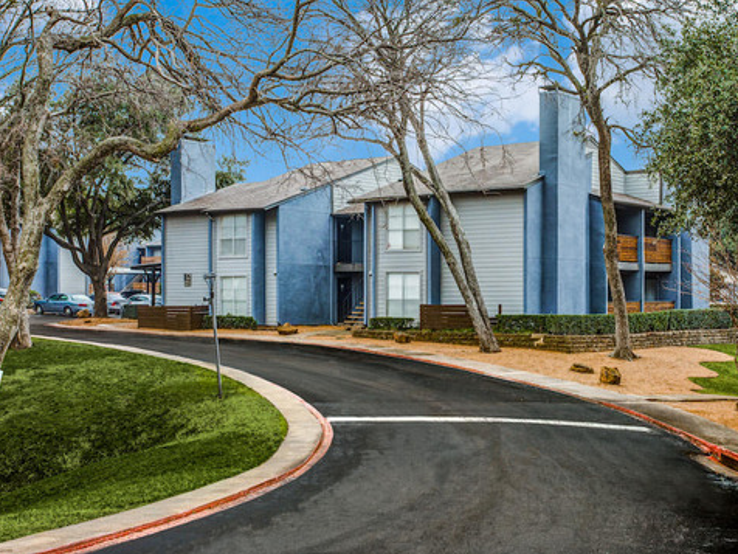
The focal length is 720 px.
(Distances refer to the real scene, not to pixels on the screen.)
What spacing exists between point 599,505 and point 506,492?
121 cm

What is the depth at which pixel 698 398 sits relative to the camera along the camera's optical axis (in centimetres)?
1878

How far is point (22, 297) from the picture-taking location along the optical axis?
12664 millimetres

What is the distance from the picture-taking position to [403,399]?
1696 cm

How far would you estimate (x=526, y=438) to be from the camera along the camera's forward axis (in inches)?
512

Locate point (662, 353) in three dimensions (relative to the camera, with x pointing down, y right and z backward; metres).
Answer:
(2.91, 11.25, -27.27)

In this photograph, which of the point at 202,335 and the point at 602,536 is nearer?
the point at 602,536

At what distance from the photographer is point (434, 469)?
10827mm

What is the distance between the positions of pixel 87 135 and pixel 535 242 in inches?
736

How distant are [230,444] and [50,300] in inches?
1587

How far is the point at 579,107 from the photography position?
3035 centimetres

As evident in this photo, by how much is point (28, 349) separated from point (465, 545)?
2091 cm

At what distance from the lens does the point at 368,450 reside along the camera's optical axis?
12.1 metres

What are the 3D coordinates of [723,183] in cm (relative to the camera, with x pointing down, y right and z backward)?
(-184, 700, -1411)

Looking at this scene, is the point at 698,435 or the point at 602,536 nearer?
the point at 602,536

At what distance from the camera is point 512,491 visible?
9.65m

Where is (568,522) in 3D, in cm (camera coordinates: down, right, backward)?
(286, 233, -831)

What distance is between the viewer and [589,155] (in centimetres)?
3137

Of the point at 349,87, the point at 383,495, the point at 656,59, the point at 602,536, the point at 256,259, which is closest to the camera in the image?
the point at 602,536

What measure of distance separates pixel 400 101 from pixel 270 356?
505 inches

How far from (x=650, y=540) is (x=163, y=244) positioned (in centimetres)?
3529

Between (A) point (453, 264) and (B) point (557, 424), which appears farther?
(A) point (453, 264)

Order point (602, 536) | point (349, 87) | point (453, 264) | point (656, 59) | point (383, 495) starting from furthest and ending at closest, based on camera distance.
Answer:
point (453, 264) > point (656, 59) > point (349, 87) > point (383, 495) > point (602, 536)
